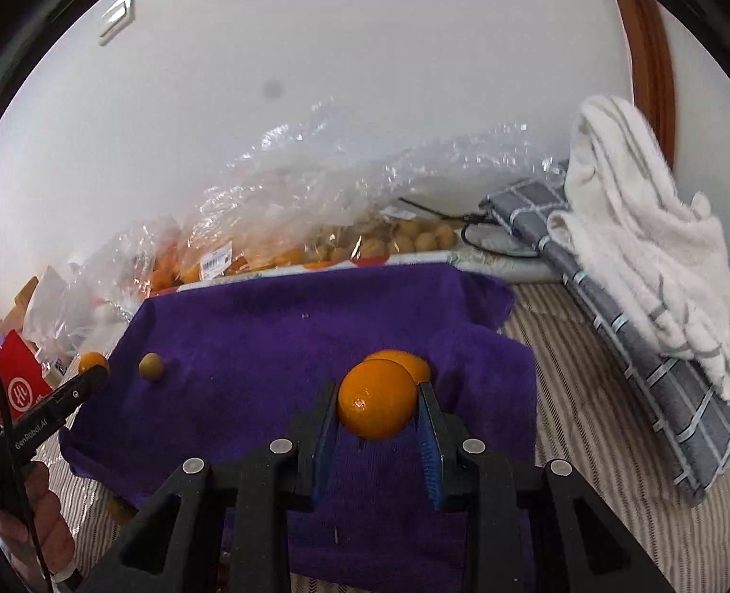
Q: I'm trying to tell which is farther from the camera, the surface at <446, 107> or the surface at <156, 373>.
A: The surface at <446, 107>.
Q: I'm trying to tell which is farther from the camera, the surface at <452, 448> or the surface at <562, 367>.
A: The surface at <562, 367>.
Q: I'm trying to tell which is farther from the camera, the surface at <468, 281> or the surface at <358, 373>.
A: The surface at <468, 281>.
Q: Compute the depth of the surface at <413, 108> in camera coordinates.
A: Approx. 29.6 cm.
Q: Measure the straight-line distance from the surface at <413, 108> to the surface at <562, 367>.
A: Approx. 31.3 cm.
